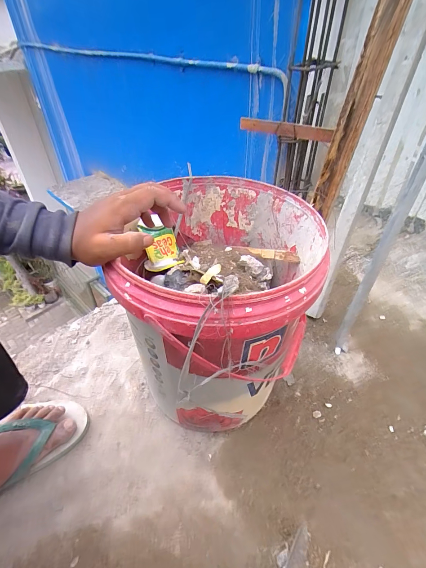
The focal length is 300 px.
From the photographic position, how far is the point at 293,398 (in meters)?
0.61

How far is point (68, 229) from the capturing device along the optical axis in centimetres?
34.6

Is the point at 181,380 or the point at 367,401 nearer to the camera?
the point at 181,380

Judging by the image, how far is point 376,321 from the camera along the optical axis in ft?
2.48

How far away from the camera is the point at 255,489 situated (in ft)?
1.63

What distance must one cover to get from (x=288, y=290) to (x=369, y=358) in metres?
0.48

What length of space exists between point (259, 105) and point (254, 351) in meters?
1.13

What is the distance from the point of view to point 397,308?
0.79 m

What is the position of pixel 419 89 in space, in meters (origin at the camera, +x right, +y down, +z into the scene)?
(0.532, -0.502, 0.768)

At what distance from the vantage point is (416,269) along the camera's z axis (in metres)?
0.87

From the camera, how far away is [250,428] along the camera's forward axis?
568 millimetres

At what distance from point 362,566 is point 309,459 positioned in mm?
144

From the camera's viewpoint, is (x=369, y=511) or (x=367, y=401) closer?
(x=369, y=511)

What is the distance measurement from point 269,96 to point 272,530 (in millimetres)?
1261

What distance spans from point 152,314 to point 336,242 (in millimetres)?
528

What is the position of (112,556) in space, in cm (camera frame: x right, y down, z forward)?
(-14.6, 39.4, 43.2)

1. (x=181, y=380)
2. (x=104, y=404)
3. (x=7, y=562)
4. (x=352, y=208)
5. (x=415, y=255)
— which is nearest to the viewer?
(x=181, y=380)

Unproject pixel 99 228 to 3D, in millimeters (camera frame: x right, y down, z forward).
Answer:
(-126, -62, 332)

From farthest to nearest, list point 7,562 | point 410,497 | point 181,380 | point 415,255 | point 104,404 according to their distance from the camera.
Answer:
point 415,255 > point 104,404 > point 410,497 > point 7,562 > point 181,380

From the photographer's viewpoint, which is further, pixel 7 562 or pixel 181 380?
pixel 7 562

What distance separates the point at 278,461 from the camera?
20.72 inches

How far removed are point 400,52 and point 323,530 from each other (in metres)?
0.87

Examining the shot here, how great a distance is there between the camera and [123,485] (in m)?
0.50
